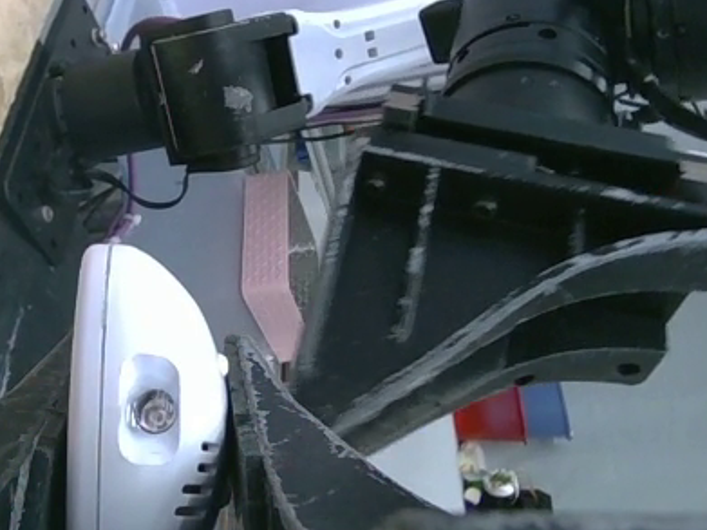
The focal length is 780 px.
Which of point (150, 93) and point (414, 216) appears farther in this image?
point (150, 93)

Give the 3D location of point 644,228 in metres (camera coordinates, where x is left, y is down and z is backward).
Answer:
(-0.073, -0.010, -0.216)

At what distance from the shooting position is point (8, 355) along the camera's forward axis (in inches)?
14.67

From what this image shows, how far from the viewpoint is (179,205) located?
0.677 meters

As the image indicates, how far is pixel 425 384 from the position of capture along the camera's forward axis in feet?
0.677

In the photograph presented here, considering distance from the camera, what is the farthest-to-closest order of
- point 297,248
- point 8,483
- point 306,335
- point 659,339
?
1. point 297,248
2. point 659,339
3. point 306,335
4. point 8,483

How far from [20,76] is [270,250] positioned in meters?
0.450

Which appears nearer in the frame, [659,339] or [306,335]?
[306,335]

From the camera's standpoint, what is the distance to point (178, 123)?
42.0cm

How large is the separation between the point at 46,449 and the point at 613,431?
286.4 cm

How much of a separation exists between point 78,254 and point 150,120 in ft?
0.320

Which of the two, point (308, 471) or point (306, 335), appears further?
point (306, 335)

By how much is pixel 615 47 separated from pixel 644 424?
2.688 metres

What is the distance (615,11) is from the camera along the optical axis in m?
0.283

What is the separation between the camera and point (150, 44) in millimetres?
414

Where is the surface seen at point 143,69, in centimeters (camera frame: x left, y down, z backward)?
(11.9, -11.1, -42.5)

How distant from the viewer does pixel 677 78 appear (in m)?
0.273

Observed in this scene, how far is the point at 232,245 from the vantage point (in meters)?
0.822

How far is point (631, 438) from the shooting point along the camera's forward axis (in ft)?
9.010

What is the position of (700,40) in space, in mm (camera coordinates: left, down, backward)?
(-108, -72, -266)

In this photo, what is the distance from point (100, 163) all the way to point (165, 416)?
0.409 metres

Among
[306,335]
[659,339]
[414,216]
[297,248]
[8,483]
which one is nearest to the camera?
[8,483]
